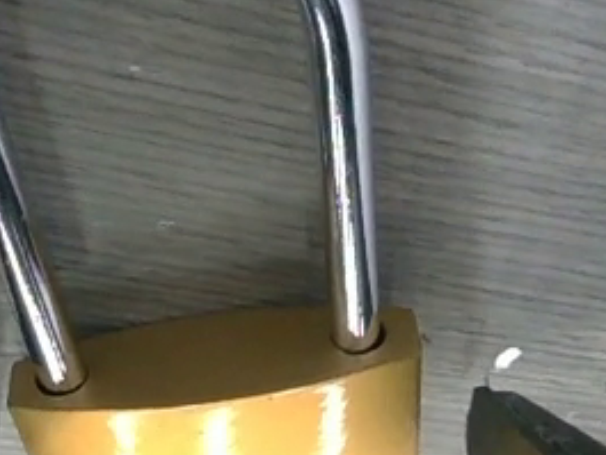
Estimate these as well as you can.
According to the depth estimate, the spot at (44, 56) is 111 mm from the camera.
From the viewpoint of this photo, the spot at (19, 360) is 137 mm away.
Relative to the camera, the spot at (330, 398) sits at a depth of 128 mm.
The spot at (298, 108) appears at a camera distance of 121 mm.
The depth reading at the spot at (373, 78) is 120 mm.
